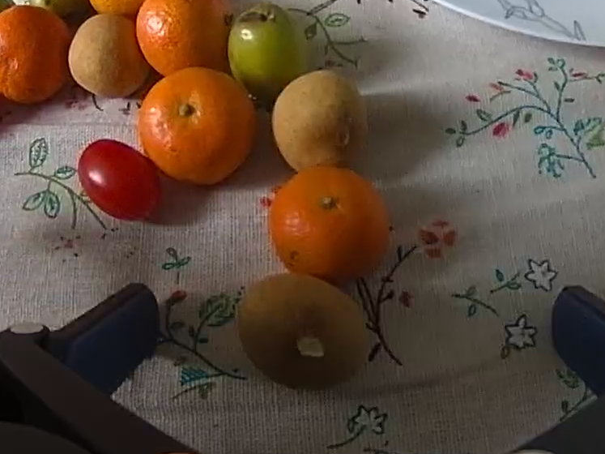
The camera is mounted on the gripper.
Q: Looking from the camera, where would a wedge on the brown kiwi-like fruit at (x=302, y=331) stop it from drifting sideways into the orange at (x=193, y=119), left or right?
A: left
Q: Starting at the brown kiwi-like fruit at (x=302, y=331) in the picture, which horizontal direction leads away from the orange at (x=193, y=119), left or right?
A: right
